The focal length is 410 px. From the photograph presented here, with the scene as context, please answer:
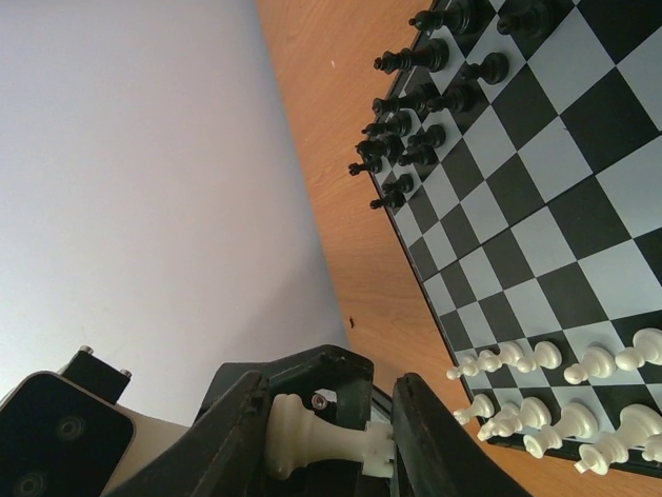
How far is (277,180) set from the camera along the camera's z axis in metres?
0.692

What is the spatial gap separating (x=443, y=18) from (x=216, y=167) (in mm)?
509

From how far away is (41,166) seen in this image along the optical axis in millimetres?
591

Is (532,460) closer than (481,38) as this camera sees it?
No

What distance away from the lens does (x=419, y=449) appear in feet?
0.222

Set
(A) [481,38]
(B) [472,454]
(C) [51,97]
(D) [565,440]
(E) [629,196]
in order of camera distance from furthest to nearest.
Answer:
(C) [51,97], (D) [565,440], (A) [481,38], (E) [629,196], (B) [472,454]

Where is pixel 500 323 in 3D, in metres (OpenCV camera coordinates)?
(0.113, 0.050, 0.275)

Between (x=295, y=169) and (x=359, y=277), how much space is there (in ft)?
0.823

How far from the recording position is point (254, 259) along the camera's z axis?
679mm

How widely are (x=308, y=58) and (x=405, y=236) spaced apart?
0.883 feet

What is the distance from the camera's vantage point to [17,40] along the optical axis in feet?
1.918

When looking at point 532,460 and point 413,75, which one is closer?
point 413,75

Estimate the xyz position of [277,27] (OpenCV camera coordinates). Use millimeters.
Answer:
(-74, -305, 565)

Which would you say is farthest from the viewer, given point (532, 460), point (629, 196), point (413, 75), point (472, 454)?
point (532, 460)

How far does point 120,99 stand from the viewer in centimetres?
62.4

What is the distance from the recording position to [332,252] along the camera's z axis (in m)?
0.625

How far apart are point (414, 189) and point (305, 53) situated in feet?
0.896

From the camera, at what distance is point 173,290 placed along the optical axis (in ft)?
2.106

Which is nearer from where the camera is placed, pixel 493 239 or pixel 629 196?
pixel 629 196

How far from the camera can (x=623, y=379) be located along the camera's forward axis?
19.9 cm

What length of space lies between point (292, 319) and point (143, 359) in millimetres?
238

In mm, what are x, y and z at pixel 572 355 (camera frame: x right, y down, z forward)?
(132, 59, 225)

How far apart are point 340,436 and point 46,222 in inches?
25.19
